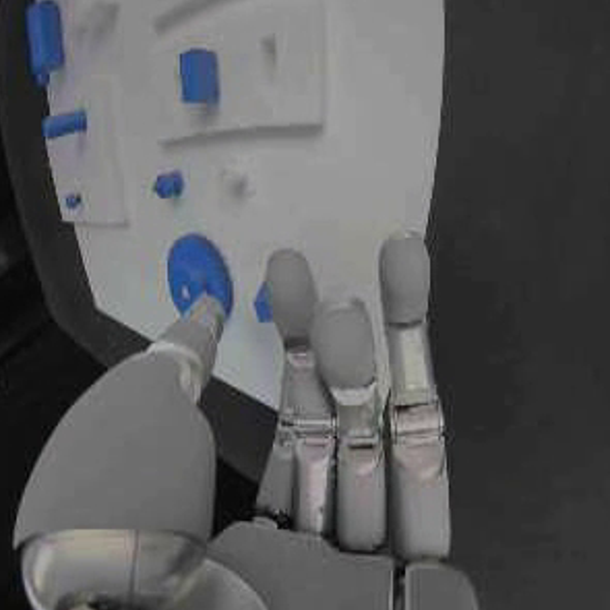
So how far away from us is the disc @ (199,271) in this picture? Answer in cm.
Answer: roughly 17.5 cm
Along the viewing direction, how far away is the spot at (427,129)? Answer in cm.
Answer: roughly 11.0 cm
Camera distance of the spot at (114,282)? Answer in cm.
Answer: roughly 26.3 cm
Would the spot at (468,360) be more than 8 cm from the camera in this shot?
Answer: yep
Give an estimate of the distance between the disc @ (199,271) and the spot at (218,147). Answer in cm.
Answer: roughly 6.5 cm
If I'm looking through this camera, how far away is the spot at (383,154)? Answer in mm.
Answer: roughly 121 mm
